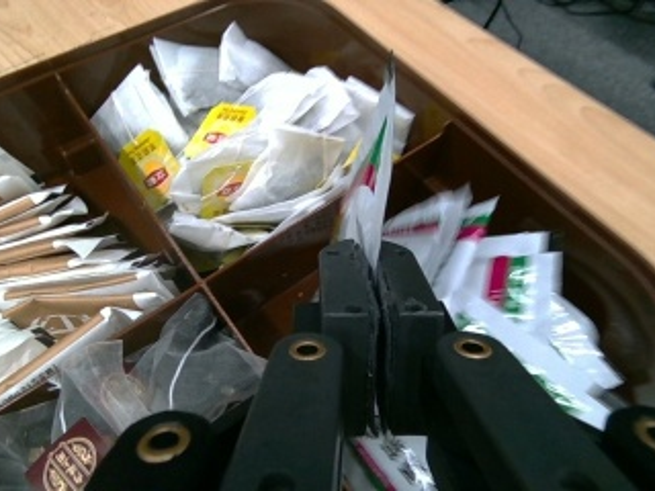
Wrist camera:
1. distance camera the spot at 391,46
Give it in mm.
305 mm.
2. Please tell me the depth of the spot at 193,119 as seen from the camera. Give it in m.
0.211 m.
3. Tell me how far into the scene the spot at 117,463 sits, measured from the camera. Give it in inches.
2.1 in.
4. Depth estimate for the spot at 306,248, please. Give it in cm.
18.5 cm.
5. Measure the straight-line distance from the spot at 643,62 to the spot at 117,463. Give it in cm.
166.6 cm.
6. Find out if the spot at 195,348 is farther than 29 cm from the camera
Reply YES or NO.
NO.
